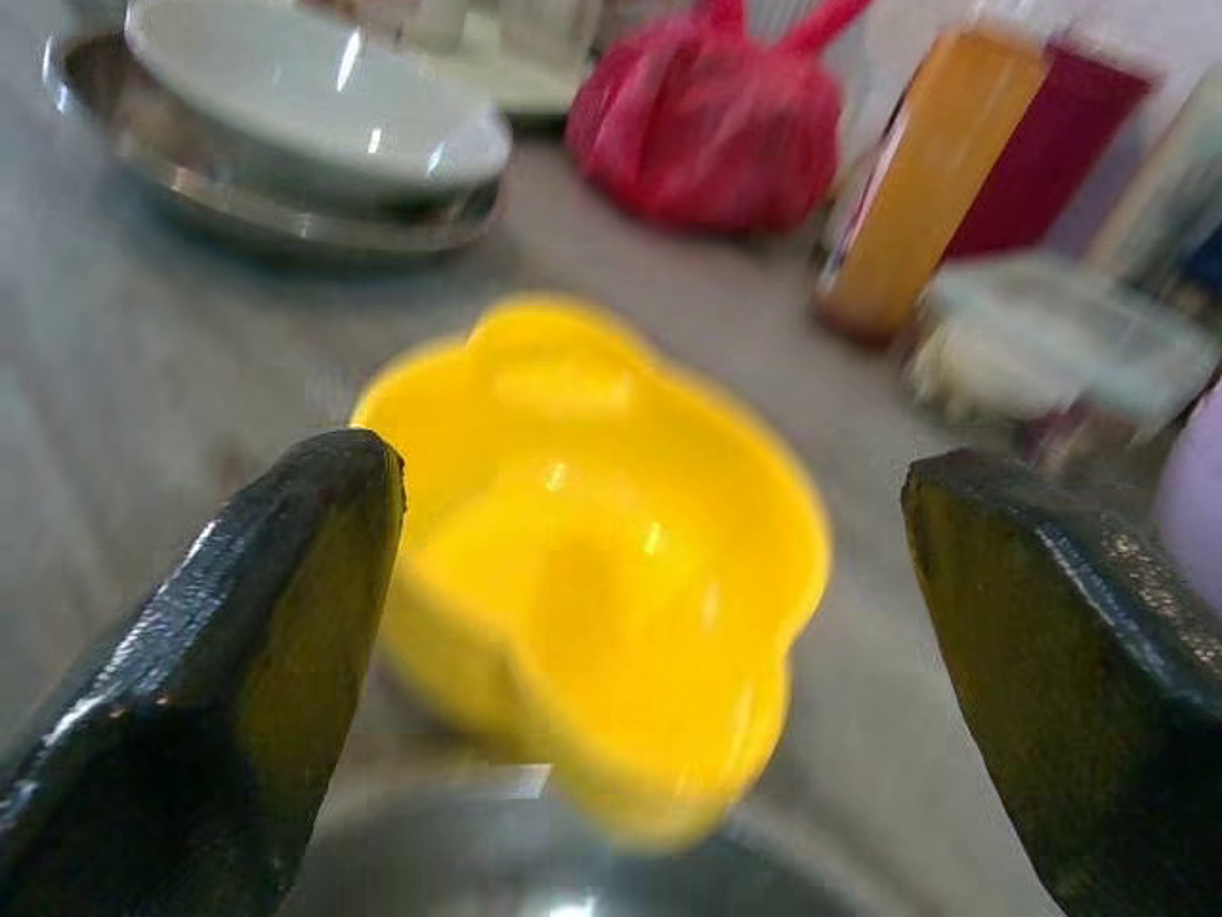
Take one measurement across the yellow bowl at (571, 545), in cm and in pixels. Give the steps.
Physical span ≈ 10.8 cm
Edges: (361, 400), (787, 694)
Span in pixels = sqrt((787 - 361)^2 + (694 - 400)^2) = 518 px
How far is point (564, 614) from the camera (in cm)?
19.9
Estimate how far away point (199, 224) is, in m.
0.29
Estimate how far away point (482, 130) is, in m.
0.34
